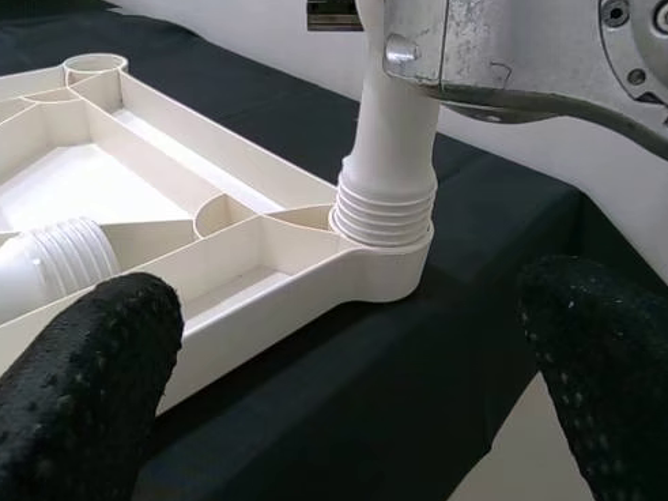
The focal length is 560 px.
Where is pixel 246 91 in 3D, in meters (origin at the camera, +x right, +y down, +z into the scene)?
(-0.091, -0.165, 0.578)

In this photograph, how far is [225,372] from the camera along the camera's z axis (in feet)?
0.77

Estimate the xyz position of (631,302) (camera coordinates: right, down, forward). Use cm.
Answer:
(4.2, 0.7, 8.0)

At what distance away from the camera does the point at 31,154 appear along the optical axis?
401mm

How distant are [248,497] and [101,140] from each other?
31.3 cm

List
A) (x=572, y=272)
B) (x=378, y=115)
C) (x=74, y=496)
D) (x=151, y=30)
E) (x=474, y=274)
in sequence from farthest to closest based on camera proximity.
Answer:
(x=151, y=30) > (x=474, y=274) > (x=378, y=115) > (x=572, y=272) > (x=74, y=496)

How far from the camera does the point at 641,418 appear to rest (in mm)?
71

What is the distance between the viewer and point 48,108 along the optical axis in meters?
0.41

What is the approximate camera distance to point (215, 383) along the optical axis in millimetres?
235

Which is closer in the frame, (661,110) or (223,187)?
(661,110)

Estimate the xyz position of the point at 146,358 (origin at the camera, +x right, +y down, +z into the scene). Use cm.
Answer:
(-2.8, 1.6, 8.3)

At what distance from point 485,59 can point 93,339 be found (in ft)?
0.39

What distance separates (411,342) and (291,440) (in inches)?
3.12

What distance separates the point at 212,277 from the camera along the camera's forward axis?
28.4 cm

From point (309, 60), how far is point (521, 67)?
511mm

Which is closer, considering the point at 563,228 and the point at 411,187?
the point at 411,187

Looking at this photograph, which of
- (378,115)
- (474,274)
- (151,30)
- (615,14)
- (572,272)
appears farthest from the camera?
(151,30)

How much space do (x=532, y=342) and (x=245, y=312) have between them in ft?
0.48

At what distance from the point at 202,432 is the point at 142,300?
0.15 meters

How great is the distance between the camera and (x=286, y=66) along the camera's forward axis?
65.3cm

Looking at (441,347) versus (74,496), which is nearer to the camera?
(74,496)

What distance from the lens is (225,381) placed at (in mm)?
237

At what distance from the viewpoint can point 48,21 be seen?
0.81m
